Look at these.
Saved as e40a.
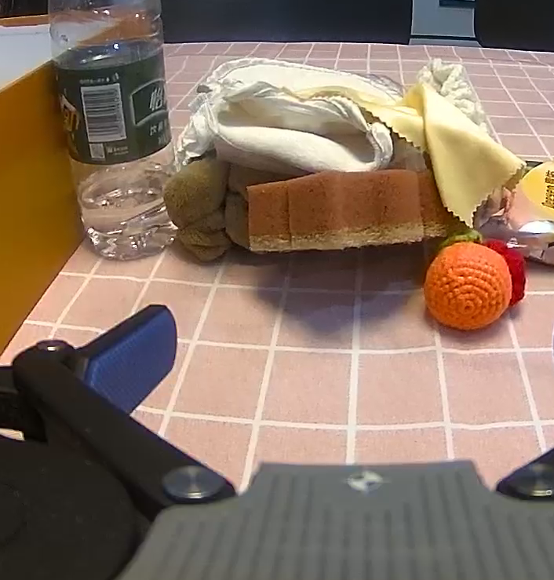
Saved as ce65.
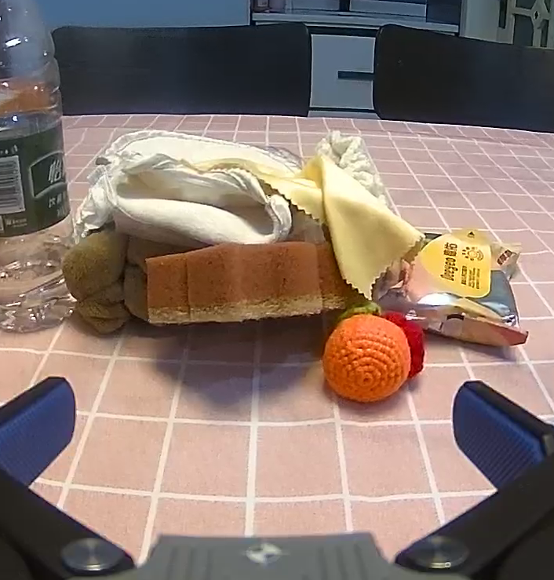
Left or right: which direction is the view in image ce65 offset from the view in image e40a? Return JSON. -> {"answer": "right"}
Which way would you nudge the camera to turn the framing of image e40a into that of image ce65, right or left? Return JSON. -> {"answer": "right"}
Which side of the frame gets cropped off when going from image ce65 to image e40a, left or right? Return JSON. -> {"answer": "right"}
